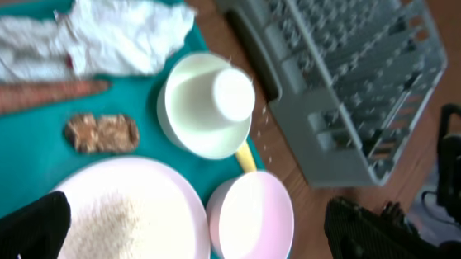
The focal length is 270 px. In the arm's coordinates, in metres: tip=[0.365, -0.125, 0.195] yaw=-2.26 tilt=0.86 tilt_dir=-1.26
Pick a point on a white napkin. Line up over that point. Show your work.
White napkin: pixel (117, 36)
Spot straight below the gripper: (91, 186)
Offset right in the picture ≈ 0.004 m
Offset up in the picture ≈ 0.140 m
Picture right, in the arm's axes = (cos(yaw), sin(yaw)) = (cos(-2.26), sin(-2.26)) = (-0.636, -0.772)
Picture up, in the arm's axes = (-sin(yaw), cos(yaw)) = (0.772, -0.636)
Move = offset right × picture right + offset up × picture up = 0.004 × (-0.636, -0.772) + 0.140 × (0.772, -0.636) = (0.106, -0.092) m
Goal = tip + move = (0.365, -0.125) + (0.106, -0.092) = (0.471, -0.217) m
Length of the move = √(0.106² + (-0.092)²) = 0.140 m
Lined up before moving (within 0.02 m)? 0.140 ≥ 0.02, so no
